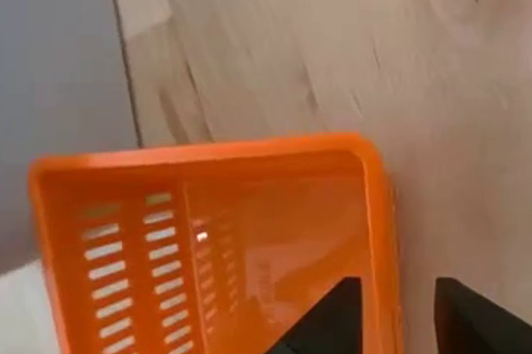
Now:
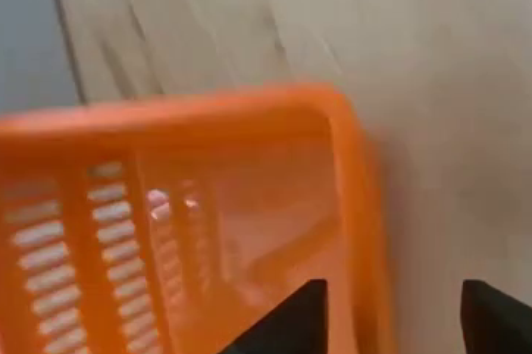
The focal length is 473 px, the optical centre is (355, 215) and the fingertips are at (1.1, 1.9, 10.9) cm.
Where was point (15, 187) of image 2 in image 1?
[89, 211]
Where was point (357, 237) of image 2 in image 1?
[381, 248]
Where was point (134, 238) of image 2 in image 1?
[178, 258]
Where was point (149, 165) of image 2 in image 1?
[194, 196]
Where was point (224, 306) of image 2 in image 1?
[250, 320]
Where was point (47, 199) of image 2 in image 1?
[112, 222]
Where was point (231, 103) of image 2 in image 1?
[273, 145]
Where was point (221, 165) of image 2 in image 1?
[254, 197]
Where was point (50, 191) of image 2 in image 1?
[115, 216]
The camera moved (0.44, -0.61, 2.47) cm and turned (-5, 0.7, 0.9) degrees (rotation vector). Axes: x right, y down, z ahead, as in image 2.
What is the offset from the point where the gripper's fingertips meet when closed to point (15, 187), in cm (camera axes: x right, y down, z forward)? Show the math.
Same point in image 1: (89, 211)
Lens distortion: small
Corrected for the turn = (89, 211) rotated by (5, -0.7, -0.9) degrees = (80, 174)
Parallax in x = 80 - 15 = 65 px
Pixels from centre = 80 - 355 = -275 px
Depth = (focal length * move right - pixels from centre * move ahead) / parallax = (473 * 0.44 - (-275) * 2.47) / 65 = (208.12 - (-679.25)) / 65 = 887.37 / 65 = 13.7 cm
Right of the camera = (x - centre x) * depth / focal length = (15 - 355) * 13.7 / 473 = -9.8 cm
Down from the camera = (y - centre y) * depth / focal length = (187 - 215) * 13.7 / 473 = -0.8 cm
From the fingertips = (right, down, depth) - fingertips = (-9.8, -0.8, 13.7) - (1.1, 1.9, 10.9) = (-10.9, -2.7, 2.8) cm
If I closed now, would that point be between the fingertips? no
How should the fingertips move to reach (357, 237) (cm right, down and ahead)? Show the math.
Same point in image 1: (381, 248)
Lens distortion: small
Corrected for the turn = (381, 248) rotated by (5, -0.7, -0.9) degrees = (375, 206)
Parallax in y = 206 - 237 = -31 px
Pixels from centre = 206 - 215 = -9 px
Depth = (focal length * move down - pixels from centre * move ahead) / parallax = (473 * (-0.61) - (-9) * 2.47) / (-31) = (-288.53 - (-22.23)) / (-31) = -266.3 / (-31) = 8.6 cm
Right of the camera = (x - centre x) * depth / focal length = (357 - 355) * 8.6 / 473 = 0.0 cm
Down from the camera = (y - centre y) * depth / focal length = (237 - 215) * 8.6 / 473 = 0.4 cm
From the fingertips = (right, down, depth) - fingertips = (0.0, 0.4, 8.6) - (1.1, 1.9, 10.9) = (-1.1, -1.5, -2.3) cm
If I closed now, would that point be between the fingertips? no
